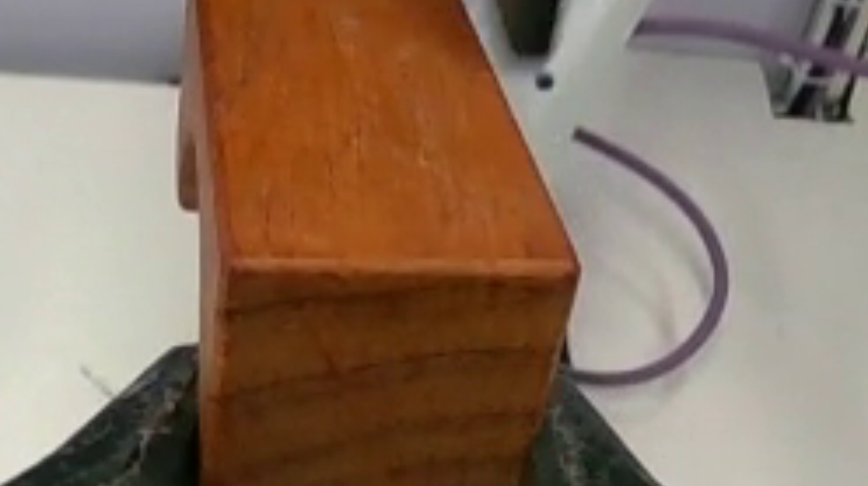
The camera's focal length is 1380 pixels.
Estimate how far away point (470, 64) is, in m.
0.158
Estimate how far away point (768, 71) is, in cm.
84.5
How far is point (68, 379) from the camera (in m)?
0.608
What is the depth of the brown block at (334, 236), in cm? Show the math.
True size ≈ 3.5 cm
Endpoints: (201, 236), (565, 236)
Apparent size = 565 - 201 = 364 px
Depth = focal length × true size / apparent size = 1380 × 3.5 / 364 = 13.3 cm
